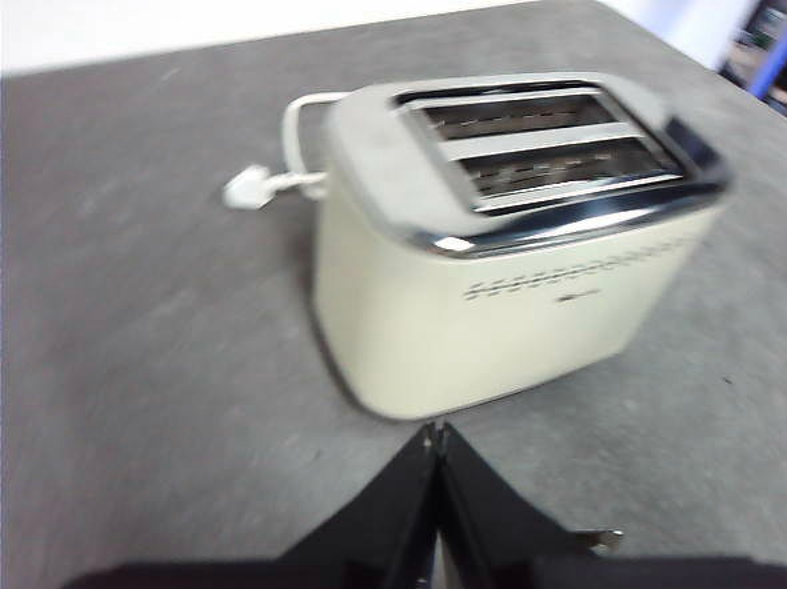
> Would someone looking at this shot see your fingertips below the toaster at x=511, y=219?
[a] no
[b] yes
b
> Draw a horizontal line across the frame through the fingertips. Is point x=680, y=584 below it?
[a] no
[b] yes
b
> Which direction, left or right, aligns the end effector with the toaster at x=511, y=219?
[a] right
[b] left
a
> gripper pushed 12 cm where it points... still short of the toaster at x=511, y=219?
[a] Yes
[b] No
a
